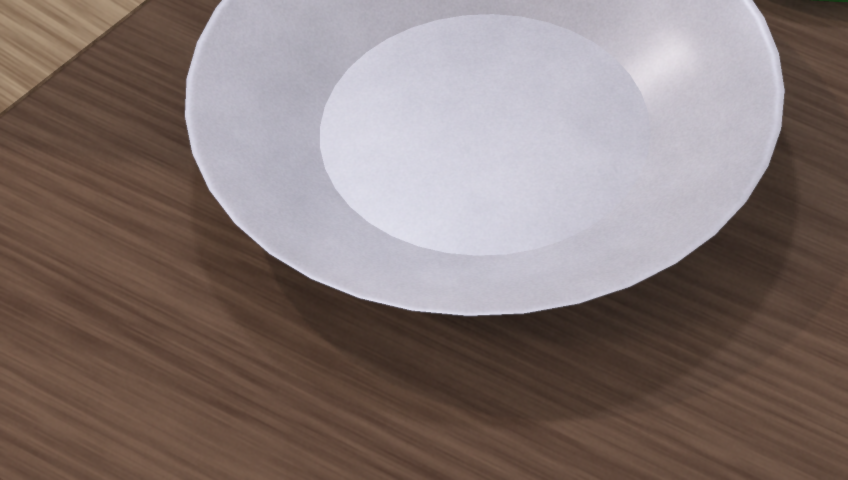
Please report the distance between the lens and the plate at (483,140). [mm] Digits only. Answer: 759
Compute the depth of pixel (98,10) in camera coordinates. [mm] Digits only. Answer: 803
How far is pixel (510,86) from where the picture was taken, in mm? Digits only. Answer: 773
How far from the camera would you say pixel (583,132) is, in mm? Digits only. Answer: 760
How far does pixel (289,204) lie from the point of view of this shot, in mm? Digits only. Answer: 735
